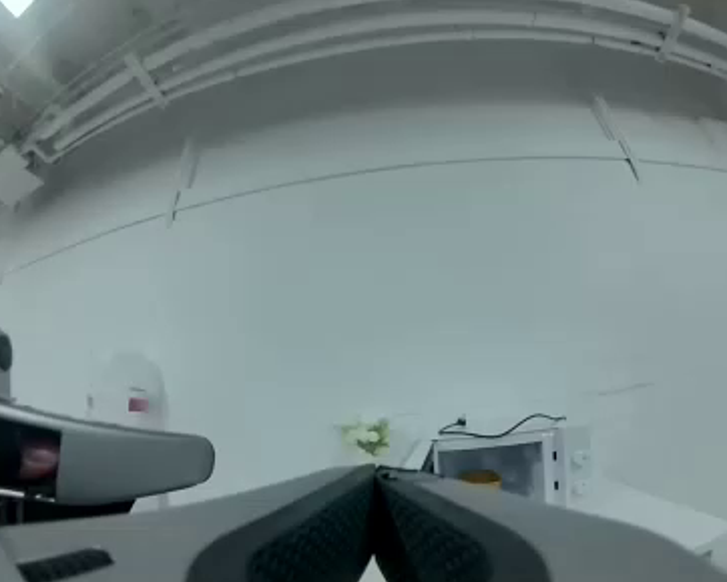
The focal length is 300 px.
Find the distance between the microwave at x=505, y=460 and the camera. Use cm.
approximately 89.2 centimeters
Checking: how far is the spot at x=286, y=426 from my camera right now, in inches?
approximately 44.4 inches
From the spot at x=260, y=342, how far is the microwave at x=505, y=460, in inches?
approximately 42.5 inches
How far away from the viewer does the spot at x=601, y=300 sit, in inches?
approximately 41.8 inches
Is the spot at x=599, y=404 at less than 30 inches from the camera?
no
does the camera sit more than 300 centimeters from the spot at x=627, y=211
no
